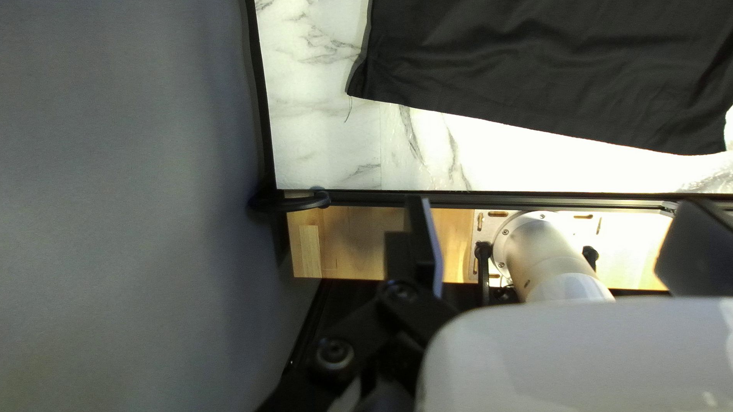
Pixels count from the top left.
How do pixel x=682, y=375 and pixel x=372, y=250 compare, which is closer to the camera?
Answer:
pixel x=682, y=375
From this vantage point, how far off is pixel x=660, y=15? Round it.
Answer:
~20 inches
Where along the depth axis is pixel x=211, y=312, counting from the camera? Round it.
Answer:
~20 inches
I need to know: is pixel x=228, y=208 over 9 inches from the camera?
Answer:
yes
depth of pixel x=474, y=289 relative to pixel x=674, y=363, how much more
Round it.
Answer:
~23 inches
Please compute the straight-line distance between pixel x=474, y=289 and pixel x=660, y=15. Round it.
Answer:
~17 inches
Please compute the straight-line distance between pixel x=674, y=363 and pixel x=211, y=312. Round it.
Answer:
~20 inches
